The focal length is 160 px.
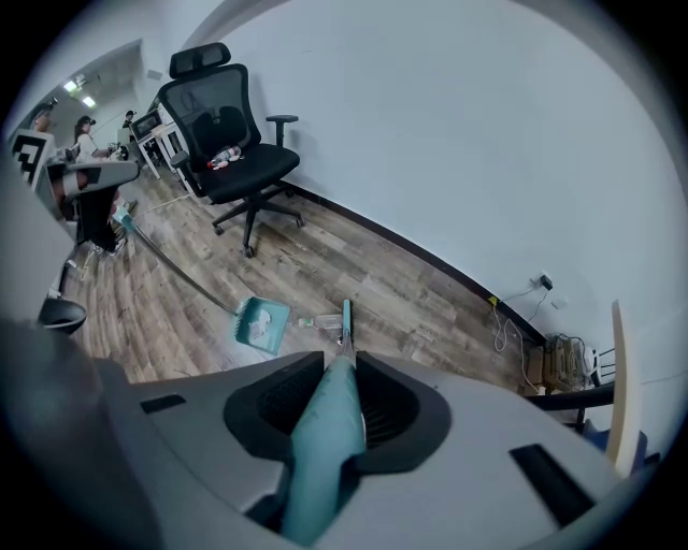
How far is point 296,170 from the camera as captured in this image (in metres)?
1.074

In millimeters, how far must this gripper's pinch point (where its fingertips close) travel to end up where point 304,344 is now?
689

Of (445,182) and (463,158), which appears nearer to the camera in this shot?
(463,158)

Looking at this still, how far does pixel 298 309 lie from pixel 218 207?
47.58 inches

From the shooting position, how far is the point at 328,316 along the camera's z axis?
2.572 ft

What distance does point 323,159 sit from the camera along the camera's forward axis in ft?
2.907

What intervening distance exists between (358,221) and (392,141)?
1.872 feet

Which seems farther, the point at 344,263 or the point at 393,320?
the point at 344,263

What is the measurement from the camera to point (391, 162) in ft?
2.241

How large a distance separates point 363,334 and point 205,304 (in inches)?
35.15

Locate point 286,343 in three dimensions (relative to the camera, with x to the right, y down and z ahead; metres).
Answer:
(-0.265, 0.332, 0.707)

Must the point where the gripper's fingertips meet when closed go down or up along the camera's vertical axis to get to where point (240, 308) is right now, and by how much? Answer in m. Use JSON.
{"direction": "down", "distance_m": 0.117}

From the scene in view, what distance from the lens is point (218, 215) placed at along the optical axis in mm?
1111

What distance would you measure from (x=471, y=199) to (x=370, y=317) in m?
0.743

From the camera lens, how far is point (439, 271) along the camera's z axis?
0.969 m

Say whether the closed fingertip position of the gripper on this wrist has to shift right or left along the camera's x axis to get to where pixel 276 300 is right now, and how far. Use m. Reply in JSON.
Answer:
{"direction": "left", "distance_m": 0.338}

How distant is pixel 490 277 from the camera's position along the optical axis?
0.760 metres

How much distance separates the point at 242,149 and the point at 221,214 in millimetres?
569

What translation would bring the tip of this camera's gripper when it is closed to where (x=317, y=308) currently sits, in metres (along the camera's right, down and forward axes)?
(-0.119, 0.128, 0.696)

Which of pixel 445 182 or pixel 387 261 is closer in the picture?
pixel 445 182

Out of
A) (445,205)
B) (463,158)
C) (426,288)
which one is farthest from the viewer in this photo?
(426,288)

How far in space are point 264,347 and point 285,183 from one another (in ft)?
4.113

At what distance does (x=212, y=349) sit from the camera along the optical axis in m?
0.645

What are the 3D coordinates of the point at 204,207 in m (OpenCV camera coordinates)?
(-1.265, -0.602, 1.161)

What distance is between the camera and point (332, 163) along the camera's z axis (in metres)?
0.872

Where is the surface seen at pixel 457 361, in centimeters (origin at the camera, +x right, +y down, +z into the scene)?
(61.3, 47.2, 69.3)

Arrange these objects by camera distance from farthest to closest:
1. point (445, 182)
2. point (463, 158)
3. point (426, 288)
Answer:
point (426, 288)
point (445, 182)
point (463, 158)
